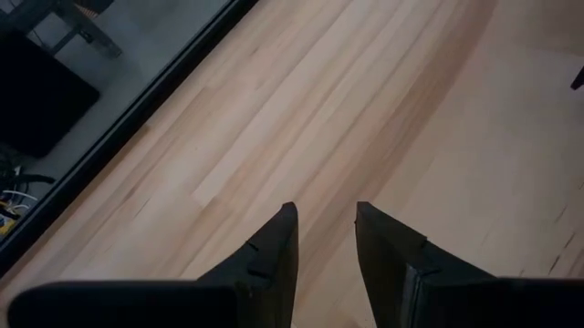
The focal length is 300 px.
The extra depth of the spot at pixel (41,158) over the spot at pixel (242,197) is 163 cm.
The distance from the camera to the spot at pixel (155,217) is 27 cm.
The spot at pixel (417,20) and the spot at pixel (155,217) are 31 cm apart.
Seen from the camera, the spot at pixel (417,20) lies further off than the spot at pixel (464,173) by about 8 cm.
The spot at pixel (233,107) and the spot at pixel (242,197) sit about 11 cm from each other.
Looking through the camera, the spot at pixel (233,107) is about 31 cm away.
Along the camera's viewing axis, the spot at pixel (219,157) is 28 cm out.
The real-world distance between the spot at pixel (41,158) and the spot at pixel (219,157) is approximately 223 cm.
